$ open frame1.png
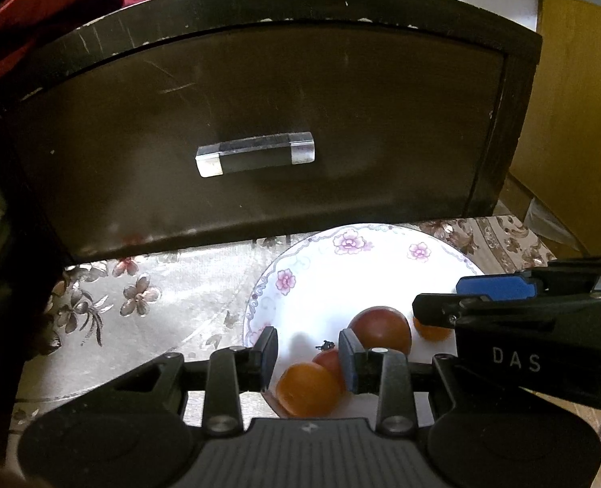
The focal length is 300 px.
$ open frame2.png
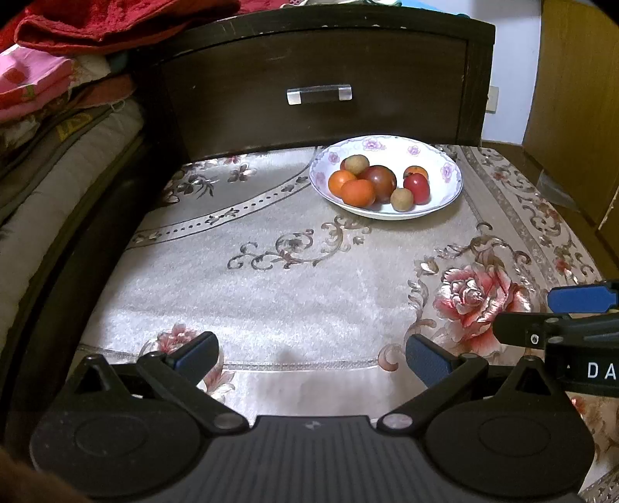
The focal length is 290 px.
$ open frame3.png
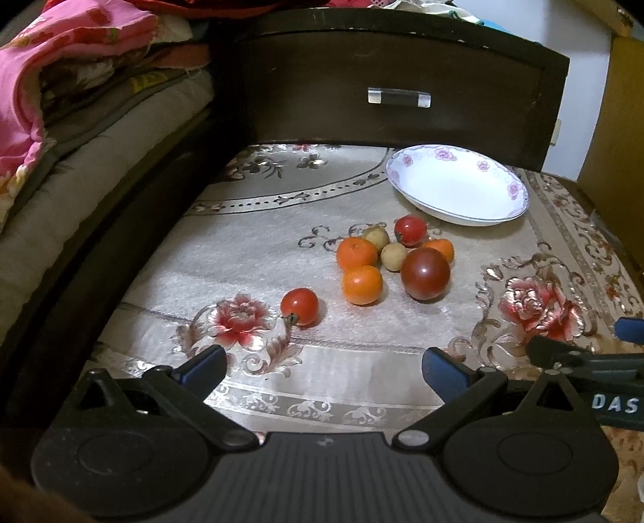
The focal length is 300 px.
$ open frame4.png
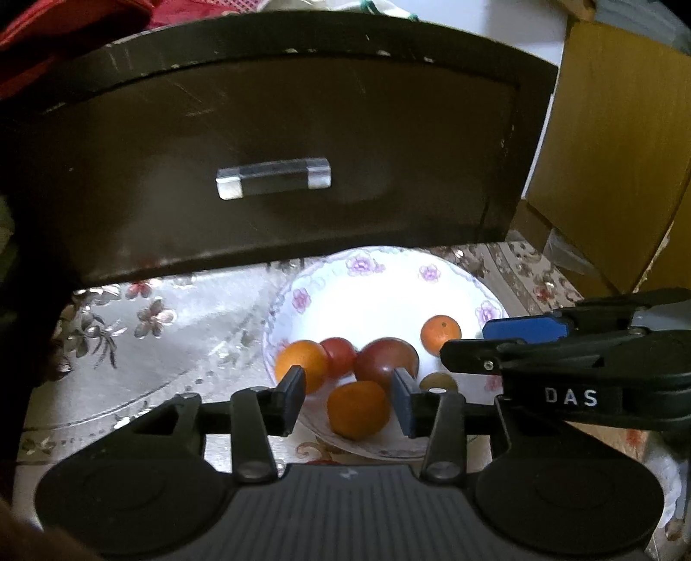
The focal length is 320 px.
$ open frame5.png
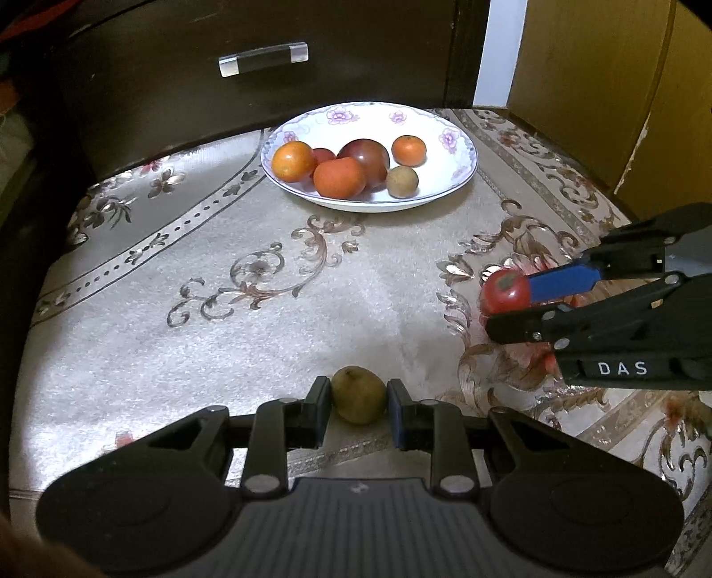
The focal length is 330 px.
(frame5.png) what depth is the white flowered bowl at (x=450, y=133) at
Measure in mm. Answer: The camera is 267 mm from the white flowered bowl at (x=450, y=133).
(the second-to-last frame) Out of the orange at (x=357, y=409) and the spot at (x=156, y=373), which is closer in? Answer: The orange at (x=357, y=409) is nearer.
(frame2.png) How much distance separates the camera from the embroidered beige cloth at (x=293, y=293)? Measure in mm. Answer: Somewhere near 248 mm.
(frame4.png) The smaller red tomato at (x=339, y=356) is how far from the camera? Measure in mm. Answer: That's 198 mm.
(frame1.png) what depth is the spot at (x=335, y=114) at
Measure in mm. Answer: Roughly 214 mm from the viewpoint.
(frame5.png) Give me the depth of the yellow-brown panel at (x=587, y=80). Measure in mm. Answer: Roughly 487 mm from the viewpoint.
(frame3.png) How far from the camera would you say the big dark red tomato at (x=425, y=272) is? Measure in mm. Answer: Estimated at 218 mm.
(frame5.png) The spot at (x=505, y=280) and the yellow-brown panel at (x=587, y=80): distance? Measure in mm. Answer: The distance is about 752 mm.
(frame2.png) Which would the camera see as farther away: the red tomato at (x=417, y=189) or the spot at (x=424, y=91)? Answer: The spot at (x=424, y=91).
